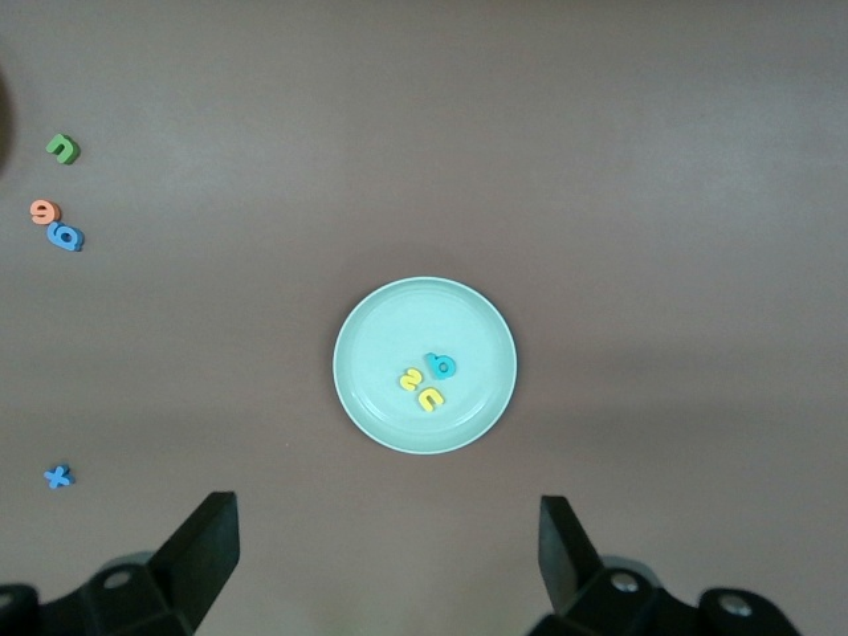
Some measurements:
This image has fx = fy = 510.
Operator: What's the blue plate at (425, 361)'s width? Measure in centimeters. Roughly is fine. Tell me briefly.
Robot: The breadth of the blue plate at (425, 361) is about 20 cm.
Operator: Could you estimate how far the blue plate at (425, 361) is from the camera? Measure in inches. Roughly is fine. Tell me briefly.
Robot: The estimated depth of the blue plate at (425, 361) from the camera is 23 in.
